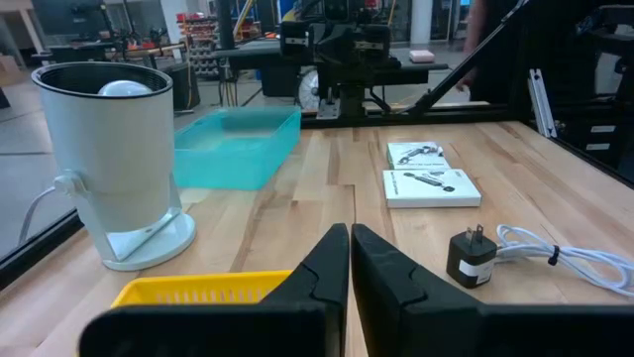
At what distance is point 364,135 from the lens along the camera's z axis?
19.73 inches

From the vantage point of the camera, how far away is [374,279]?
73mm

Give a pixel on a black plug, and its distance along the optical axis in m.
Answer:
(472, 260), 0.246 m

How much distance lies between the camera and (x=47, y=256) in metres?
0.326

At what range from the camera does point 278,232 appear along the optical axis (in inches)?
12.75

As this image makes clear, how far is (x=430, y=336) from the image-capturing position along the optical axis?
4.6cm

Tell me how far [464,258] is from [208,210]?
0.266 metres

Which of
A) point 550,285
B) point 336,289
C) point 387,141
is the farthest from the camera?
point 387,141

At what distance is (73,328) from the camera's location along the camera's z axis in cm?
24.7

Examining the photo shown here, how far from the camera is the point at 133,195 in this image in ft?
0.979

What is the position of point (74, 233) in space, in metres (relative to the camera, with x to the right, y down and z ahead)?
(-0.278, 0.058, 0.360)

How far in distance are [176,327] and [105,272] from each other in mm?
326

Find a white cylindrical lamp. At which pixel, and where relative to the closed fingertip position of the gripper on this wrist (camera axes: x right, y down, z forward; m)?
[113, 158], offset (-0.191, -0.040, 0.169)

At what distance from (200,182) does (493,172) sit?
365 millimetres

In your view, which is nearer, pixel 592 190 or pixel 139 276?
pixel 139 276

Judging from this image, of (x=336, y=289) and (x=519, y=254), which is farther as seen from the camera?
(x=519, y=254)

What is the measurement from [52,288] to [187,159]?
0.626ft

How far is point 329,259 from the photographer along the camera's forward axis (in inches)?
3.01

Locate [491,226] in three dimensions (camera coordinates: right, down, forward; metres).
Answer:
(0.164, 0.043, 0.305)
